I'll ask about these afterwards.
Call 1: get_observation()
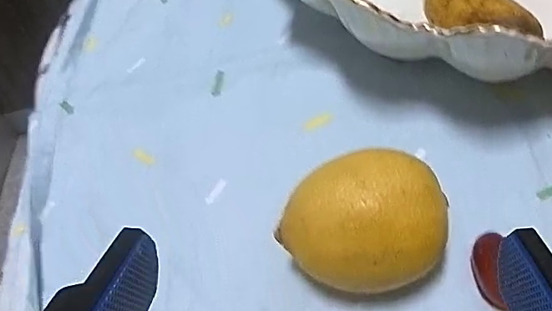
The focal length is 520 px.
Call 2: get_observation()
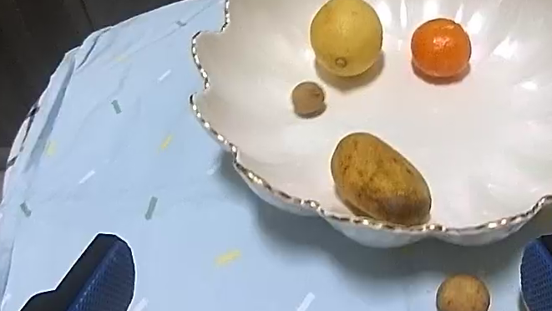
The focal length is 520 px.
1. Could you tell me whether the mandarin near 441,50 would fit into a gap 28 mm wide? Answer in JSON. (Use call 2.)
{"answer": false}
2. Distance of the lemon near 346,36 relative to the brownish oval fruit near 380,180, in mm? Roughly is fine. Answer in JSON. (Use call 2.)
{"answer_mm": 126}
